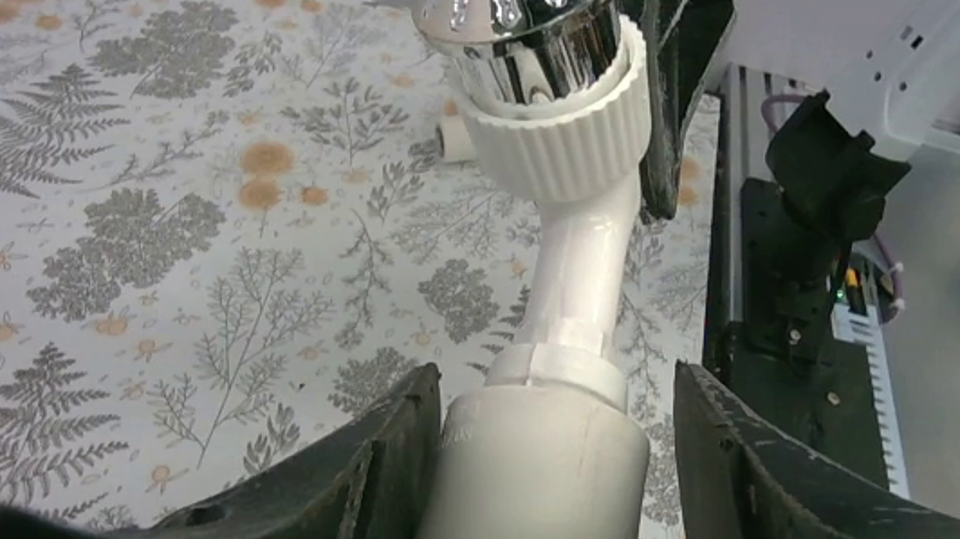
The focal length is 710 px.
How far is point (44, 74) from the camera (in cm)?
56.0
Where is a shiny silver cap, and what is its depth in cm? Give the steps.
Pixel: (516, 0)
Edges: (414, 5), (616, 5)
Span in pixels = 616 − 414 = 202 px
Actual span ≈ 3.4 cm
Depth = focal length × actual span ÷ span in pixels = 710 × 3.4 ÷ 202 = 12.0 cm
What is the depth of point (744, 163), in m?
0.682
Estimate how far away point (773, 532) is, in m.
0.076
